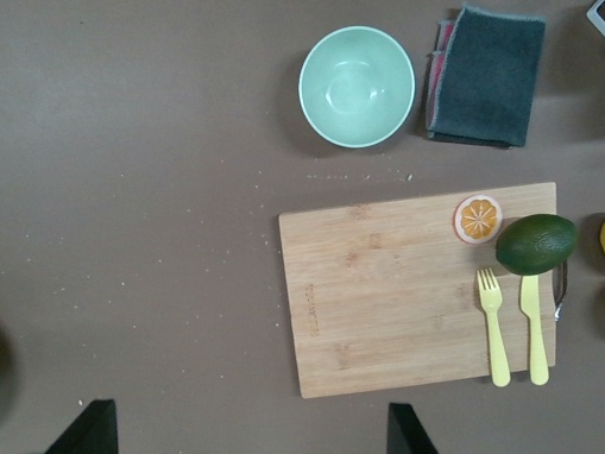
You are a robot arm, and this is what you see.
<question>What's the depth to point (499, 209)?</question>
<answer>54.7 cm</answer>
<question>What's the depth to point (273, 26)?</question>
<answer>51.8 cm</answer>
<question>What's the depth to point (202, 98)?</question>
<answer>52.6 cm</answer>
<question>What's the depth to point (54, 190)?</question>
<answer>53.3 cm</answer>
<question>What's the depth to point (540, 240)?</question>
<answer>49.7 cm</answer>
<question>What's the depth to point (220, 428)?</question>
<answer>59.3 cm</answer>
